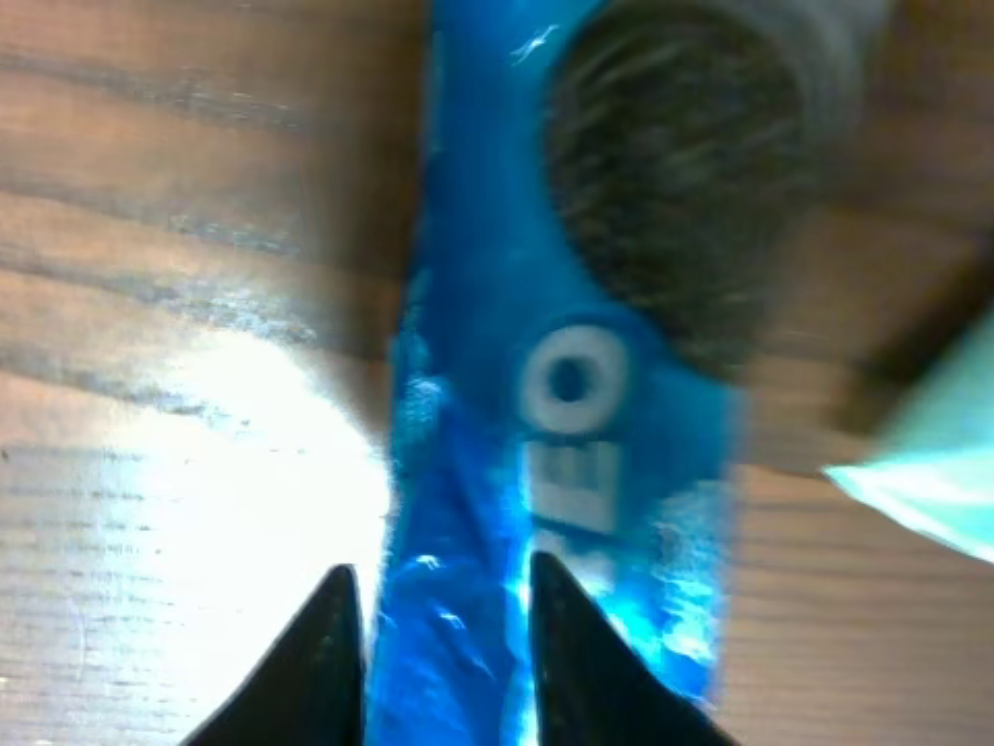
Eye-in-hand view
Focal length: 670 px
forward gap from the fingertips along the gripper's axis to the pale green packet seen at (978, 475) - 1.3 cm
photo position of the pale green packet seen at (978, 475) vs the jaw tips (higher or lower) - higher
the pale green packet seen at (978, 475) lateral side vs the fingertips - right
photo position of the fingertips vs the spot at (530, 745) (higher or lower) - higher
